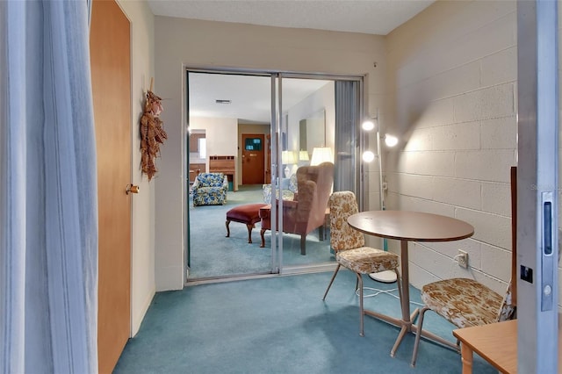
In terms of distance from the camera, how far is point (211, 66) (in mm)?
2941

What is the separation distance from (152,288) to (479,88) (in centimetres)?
310

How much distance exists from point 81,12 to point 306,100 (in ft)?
9.37

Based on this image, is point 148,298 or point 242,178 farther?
point 242,178

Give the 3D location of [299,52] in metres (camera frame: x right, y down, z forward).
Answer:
(0.19, -1.38, 3.11)

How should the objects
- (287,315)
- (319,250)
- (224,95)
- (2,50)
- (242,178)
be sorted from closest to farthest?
(2,50) < (287,315) < (319,250) < (224,95) < (242,178)

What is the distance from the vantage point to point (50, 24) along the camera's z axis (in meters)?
0.66

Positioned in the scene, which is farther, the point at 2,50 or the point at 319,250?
the point at 319,250

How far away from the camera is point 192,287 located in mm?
2941

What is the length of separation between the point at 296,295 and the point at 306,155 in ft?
4.86

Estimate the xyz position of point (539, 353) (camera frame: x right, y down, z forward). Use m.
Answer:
(0.47, 0.30, 0.55)

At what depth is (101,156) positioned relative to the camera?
1.48 metres

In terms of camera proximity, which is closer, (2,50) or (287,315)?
(2,50)

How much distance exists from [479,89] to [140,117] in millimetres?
2488

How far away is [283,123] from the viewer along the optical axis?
10.8 feet

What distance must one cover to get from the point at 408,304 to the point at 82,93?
2.19 m

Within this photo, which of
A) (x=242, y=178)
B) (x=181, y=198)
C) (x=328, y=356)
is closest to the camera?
(x=328, y=356)

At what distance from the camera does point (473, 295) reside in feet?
5.53

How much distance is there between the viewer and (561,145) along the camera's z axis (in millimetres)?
1591

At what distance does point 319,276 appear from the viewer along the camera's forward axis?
3186 millimetres

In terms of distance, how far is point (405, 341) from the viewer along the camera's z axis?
6.65ft

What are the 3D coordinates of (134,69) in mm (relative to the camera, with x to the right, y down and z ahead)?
(-1027, -824, 2129)

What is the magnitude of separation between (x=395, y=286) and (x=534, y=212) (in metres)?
2.61
